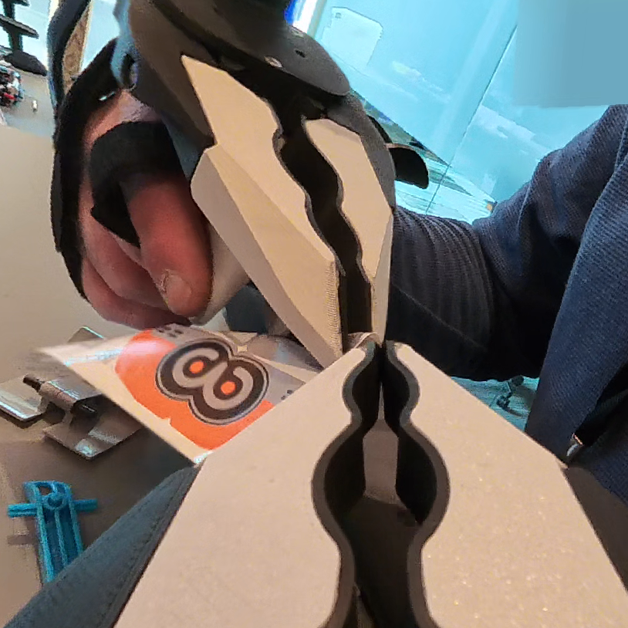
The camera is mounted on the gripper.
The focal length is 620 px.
Q1. Not the pixel distance, the real one: how far is the sticker sheet at column 197, row 386 from the point at column 184, row 360? No need to be exact.
A1. I get 1 centimetre.

Q2. depth from camera for the point at column 47, row 438
No need to be exact.
A2. The point at column 47, row 438 sits about 27 centimetres away.

Q3. Estimate the camera's range to the point at column 512, row 252. No need to be exact.
A3. Maybe 45 centimetres.

Q4. Depth check: which is nearer the camera, the point at column 184, row 360 or the point at column 485, row 392?
A4. That's the point at column 184, row 360.

Q5. farther from camera: the point at column 16, row 606 or the point at column 201, row 521?
A5. Farther: the point at column 16, row 606

Q6. Does the gap between the lens and the sticker sheet at column 197, row 386 exceed 33 centimetres?
A6. Nope

